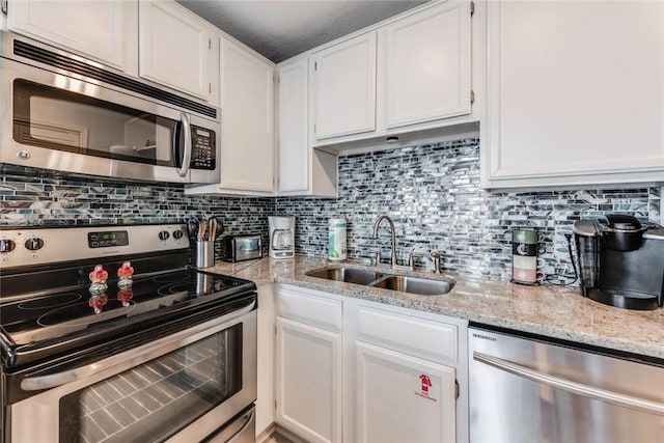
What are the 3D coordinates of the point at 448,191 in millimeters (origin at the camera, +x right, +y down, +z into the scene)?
(670, -173, 1680)

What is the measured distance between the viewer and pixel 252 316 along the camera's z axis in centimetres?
140

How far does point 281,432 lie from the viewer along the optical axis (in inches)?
63.8

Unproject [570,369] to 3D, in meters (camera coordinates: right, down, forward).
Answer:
(0.73, 0.46, 0.90)

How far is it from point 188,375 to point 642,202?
198cm

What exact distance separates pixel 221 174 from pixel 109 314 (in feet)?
2.96

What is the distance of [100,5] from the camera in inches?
46.4

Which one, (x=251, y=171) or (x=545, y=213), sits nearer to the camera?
(x=545, y=213)

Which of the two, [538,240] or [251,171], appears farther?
[251,171]

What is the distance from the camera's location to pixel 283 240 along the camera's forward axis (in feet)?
6.98

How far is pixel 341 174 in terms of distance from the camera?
209 centimetres

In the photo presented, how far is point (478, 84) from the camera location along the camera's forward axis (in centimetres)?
133

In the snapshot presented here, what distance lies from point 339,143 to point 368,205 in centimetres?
46

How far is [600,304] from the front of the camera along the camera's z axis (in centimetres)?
111

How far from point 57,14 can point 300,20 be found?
3.60 feet

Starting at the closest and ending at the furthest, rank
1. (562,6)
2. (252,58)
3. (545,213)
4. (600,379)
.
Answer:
1. (600,379)
2. (562,6)
3. (545,213)
4. (252,58)

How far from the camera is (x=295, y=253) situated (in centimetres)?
228

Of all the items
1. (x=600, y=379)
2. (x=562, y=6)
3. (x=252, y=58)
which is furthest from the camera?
(x=252, y=58)

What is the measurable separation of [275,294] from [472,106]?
135cm

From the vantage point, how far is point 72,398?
822 millimetres

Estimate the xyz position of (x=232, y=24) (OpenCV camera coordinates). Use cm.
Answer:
(-59, -117, 173)

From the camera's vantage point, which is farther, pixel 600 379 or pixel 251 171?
pixel 251 171

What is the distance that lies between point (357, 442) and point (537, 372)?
86 cm
